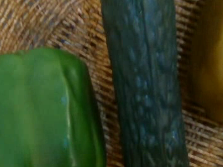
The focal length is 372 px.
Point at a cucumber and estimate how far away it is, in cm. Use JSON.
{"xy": [149, 109], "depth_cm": 19.0}
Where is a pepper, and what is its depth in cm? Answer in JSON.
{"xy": [41, 119], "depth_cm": 19.9}
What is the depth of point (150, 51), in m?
0.188
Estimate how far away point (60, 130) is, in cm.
19.8
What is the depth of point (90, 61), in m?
0.266
